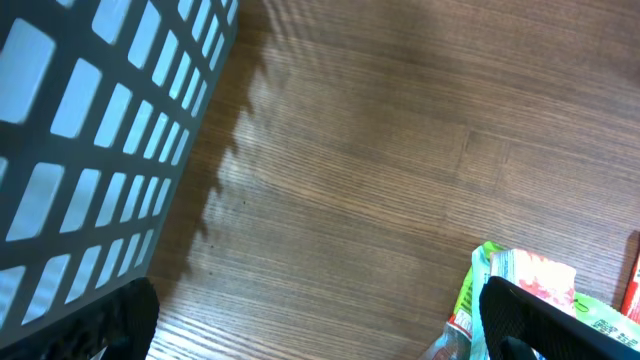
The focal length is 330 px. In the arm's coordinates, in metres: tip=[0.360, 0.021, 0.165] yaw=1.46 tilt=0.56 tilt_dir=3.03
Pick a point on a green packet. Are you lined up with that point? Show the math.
Green packet: at (596, 314)
Going straight down, the gripper lands at: (319, 243)
Error right in the image ≈ 0.217 m
Error up in the image ≈ -0.052 m
Image right, in the arm's axes = (cos(yaw), sin(yaw)) = (cos(1.46), sin(1.46)) = (0.111, 0.994)
Image up, in the arm's axes = (-sin(yaw), cos(yaw)) = (-0.994, 0.111)
Move = error right × image right + error up × image up = 0.217 × (0.111, 0.994) + (-0.052) × (-0.994, 0.111) = (0.076, 0.210) m
Goal = tip + move = (0.360, 0.021) + (0.076, 0.210) = (0.436, 0.231) m
Length of the move = √(0.076² + 0.210²) = 0.223 m
Lined up (within 0.02 m)? 0.223 ≥ 0.02, so no
